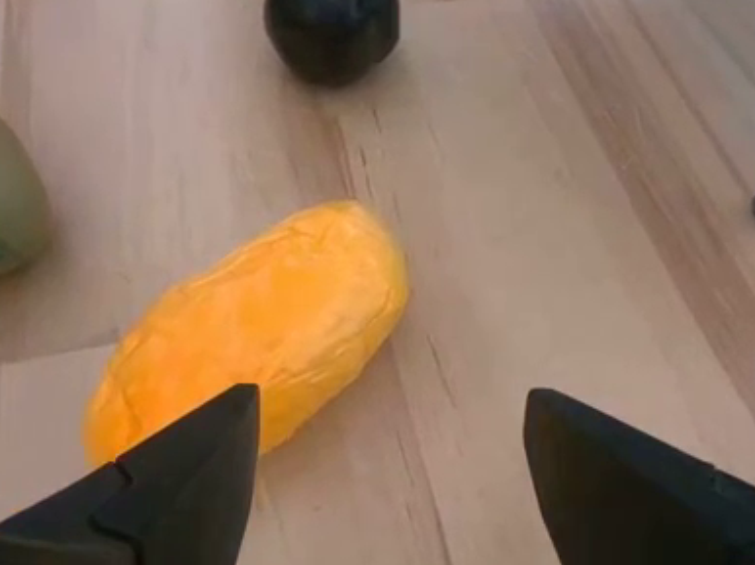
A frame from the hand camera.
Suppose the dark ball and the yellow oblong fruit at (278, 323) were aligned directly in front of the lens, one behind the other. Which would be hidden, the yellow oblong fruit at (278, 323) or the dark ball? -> the dark ball
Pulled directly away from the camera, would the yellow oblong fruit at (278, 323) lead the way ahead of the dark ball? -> no
